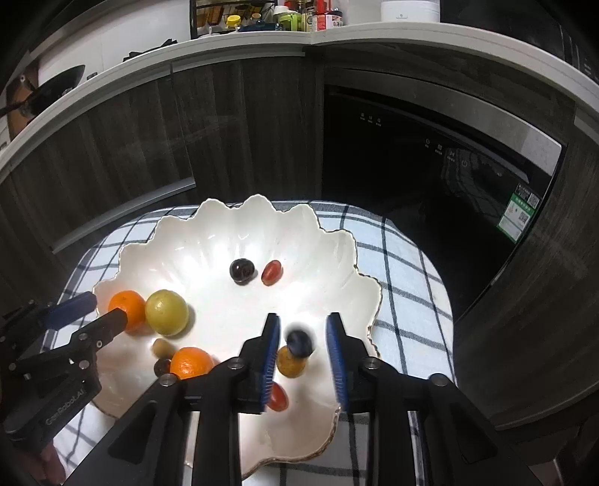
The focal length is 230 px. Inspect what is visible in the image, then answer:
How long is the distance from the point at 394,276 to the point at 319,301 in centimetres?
10.3

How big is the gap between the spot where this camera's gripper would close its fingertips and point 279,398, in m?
0.085

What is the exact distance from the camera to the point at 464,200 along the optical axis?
32.0 centimetres

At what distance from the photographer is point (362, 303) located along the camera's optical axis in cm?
17.9

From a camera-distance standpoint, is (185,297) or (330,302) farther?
(185,297)

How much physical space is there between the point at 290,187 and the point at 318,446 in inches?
30.05

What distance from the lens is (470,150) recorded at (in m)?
0.266

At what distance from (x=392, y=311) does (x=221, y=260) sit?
21.0 centimetres

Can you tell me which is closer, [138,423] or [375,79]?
[138,423]

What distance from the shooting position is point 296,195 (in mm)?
811

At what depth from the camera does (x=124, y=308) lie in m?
0.176

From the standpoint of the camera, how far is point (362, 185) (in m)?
0.580

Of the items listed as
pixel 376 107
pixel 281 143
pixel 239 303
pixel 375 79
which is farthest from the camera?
pixel 281 143

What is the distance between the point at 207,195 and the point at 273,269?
51.3cm

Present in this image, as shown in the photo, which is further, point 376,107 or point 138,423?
point 376,107

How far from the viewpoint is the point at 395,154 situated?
42.9cm

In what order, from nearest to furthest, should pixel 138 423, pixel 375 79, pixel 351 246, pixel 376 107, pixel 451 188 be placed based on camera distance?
pixel 138 423 → pixel 351 246 → pixel 451 188 → pixel 375 79 → pixel 376 107

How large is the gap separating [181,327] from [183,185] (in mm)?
521

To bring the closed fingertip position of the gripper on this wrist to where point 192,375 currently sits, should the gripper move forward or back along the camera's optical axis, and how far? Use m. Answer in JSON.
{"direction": "forward", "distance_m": 0.020}

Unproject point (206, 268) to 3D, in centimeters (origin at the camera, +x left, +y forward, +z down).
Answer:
(12.0, 27.0, 1.4)

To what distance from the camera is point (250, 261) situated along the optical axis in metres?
0.255

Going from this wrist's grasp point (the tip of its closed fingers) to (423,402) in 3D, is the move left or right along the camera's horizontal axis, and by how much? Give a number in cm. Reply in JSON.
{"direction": "right", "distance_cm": 4.1}

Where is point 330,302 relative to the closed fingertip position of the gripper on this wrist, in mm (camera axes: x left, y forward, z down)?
(-25, 86, 6)

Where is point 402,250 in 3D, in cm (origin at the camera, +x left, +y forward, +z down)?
(-13.5, 29.3, -1.0)

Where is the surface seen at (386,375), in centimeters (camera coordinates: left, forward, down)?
(-2.9, 6.9, 4.1)

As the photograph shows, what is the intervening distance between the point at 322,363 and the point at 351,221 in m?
0.215

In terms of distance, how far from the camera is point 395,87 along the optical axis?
33.3 centimetres
